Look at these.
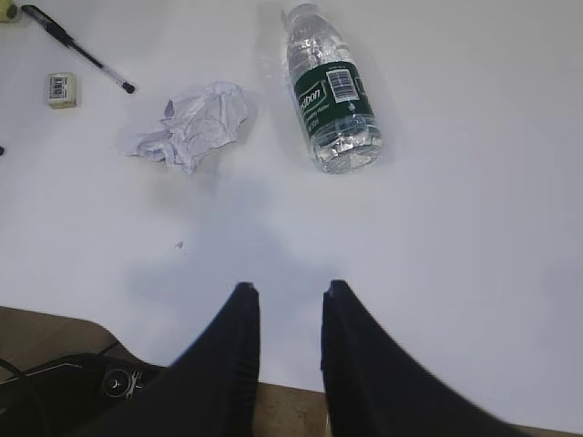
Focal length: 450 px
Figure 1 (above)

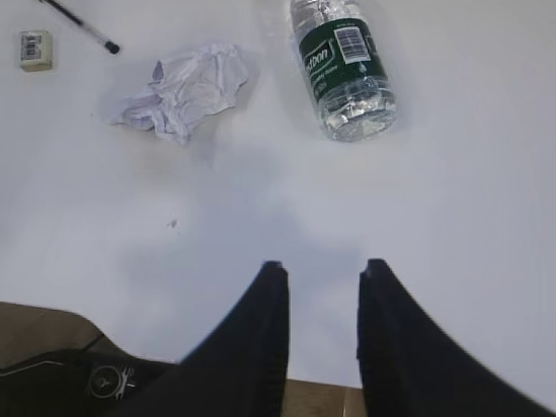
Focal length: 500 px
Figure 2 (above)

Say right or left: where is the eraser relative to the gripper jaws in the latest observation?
Left.
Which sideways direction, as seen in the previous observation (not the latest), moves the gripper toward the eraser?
Left.
